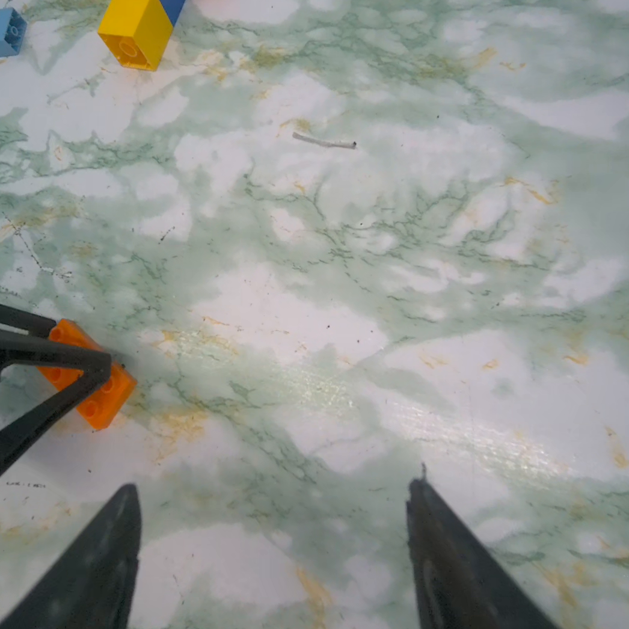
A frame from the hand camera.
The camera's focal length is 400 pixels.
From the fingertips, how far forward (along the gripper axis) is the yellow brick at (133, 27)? 10.2 inches
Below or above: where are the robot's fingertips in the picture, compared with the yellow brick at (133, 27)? below
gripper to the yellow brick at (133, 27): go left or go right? left
